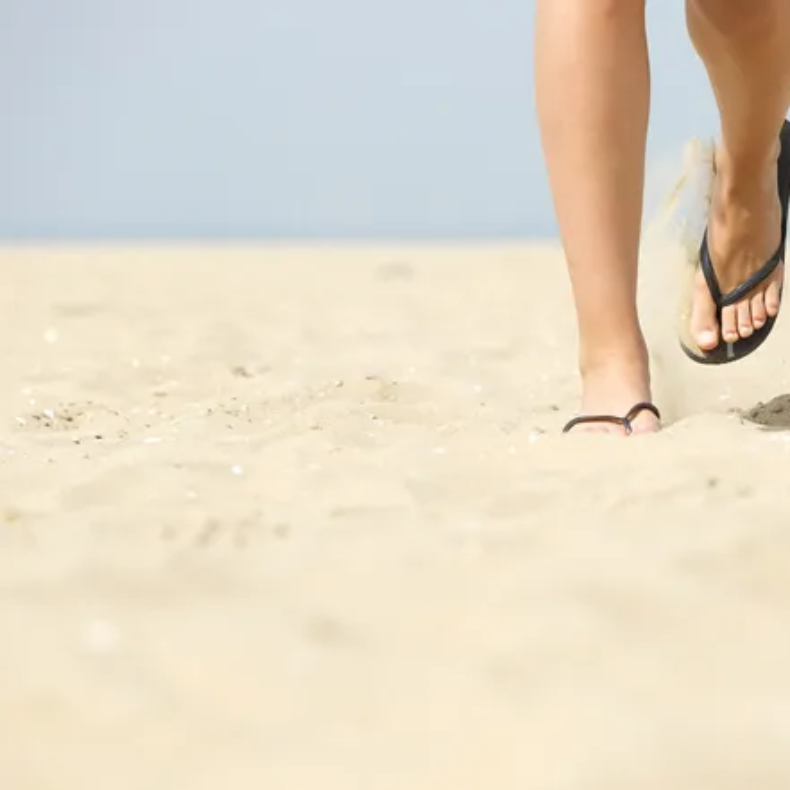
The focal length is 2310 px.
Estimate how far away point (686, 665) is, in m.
1.370
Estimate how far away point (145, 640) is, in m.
1.389
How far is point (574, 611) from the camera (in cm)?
141.3
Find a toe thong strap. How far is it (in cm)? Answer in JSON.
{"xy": [615, 420], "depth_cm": 183.5}
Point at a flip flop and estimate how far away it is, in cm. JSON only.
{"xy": [755, 278], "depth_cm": 212.4}
